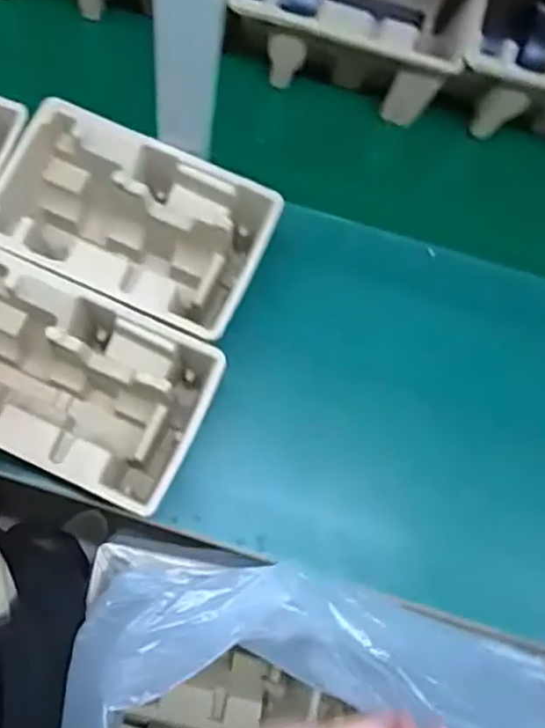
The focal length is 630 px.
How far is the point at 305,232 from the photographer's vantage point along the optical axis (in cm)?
64.9

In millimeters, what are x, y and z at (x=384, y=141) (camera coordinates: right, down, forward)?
(117, -242, 726)

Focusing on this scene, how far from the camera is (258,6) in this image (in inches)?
23.35

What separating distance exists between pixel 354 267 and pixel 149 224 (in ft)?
0.695

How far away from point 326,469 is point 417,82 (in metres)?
0.388

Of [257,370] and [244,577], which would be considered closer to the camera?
[244,577]

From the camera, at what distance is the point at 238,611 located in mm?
474

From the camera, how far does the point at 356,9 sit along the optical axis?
0.613 metres

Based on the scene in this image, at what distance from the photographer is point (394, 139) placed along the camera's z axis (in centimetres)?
72.7

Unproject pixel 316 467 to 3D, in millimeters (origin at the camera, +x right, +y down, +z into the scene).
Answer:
(41, 107, 660)

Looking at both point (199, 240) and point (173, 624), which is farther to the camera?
point (199, 240)

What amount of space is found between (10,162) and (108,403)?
0.227m

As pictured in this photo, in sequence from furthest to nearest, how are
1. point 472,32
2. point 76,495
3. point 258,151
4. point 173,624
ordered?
point 258,151 → point 472,32 → point 76,495 → point 173,624

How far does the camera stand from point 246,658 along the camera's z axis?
25.60 inches

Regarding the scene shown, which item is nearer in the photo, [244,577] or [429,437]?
[244,577]

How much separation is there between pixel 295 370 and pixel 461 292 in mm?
181

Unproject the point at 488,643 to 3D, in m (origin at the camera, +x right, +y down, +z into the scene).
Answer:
(0.182, 0.243, 0.575)

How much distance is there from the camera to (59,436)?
46.7cm

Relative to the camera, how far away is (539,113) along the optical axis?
704mm

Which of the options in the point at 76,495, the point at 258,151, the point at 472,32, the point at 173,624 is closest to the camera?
the point at 173,624

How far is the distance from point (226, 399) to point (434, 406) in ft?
0.718

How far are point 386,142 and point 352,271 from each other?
0.169 m

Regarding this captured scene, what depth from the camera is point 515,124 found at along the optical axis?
2.386 ft
